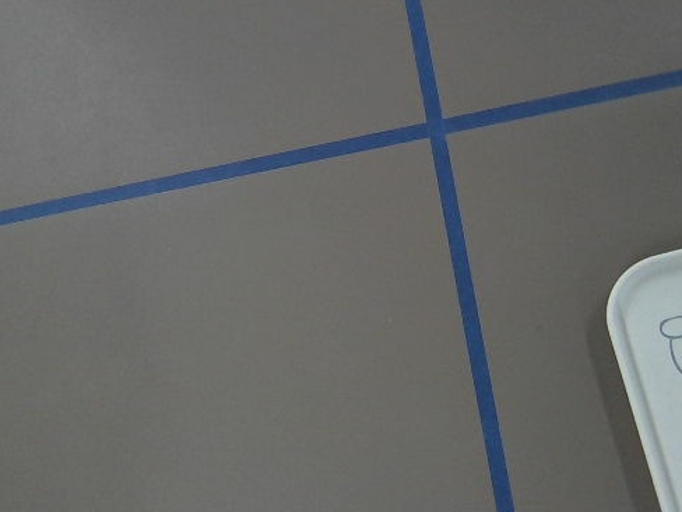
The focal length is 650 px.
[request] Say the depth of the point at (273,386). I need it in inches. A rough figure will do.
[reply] 16 inches
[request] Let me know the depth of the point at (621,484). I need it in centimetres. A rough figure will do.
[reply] 36 centimetres
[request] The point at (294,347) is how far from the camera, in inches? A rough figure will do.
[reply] 16 inches
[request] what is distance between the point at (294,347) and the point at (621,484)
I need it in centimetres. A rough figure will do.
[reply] 20 centimetres
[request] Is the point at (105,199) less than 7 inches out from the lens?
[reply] no
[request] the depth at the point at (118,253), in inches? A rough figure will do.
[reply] 17 inches
